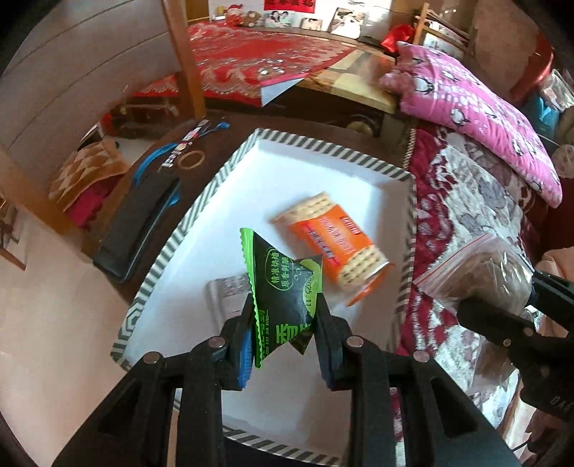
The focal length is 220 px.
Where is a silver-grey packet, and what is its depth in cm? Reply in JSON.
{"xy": [226, 298], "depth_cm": 20.1}
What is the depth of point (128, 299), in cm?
19.8
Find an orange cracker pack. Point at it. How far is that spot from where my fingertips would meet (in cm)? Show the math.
Where the fingertips would meet: pixel (285, 299), depth ~ 13.1 cm
Orange cracker pack: pixel (337, 248), depth ~ 20.8 cm
Ahead = object depth - fingertip depth = 20.8 - 13.1 = 7.7 cm
Right of the fingertips ~ 5.0 cm
Down from the fingertips ~ -2.8 cm
Distance = sqrt(ahead**2 + right**2 + down**2) = sqrt(7.7**2 + 5.0**2 + (-2.8)**2) = 9.6 cm
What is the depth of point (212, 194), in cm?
23.8
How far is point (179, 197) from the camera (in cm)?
26.4
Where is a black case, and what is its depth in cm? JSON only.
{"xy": [140, 226], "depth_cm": 23.1}
